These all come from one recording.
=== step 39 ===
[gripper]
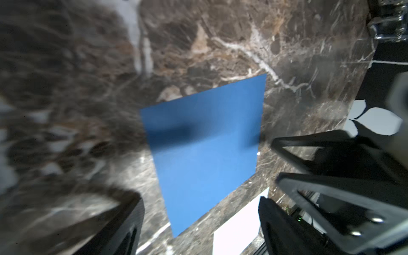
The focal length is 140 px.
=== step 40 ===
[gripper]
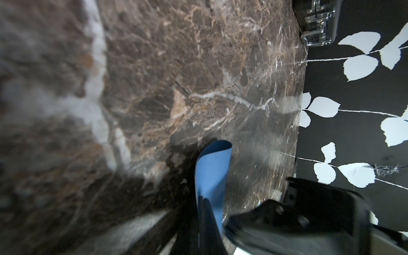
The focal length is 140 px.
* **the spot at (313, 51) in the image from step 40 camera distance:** 53.6 cm.
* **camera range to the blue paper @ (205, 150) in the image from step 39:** 11.9 cm.
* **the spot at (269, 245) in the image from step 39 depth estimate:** 8.4 cm.
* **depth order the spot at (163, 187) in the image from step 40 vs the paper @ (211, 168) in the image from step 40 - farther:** The paper @ (211, 168) in the image from step 40.
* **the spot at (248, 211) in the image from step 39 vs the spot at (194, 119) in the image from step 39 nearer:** The spot at (194, 119) in the image from step 39.
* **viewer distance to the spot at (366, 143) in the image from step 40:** 51.1 cm.
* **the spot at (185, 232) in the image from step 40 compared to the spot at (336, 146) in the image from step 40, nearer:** The spot at (185, 232) in the image from step 40.
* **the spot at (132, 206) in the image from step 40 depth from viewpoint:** 6.5 cm.
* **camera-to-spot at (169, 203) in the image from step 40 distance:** 8.2 cm.
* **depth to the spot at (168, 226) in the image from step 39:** 12.2 cm.
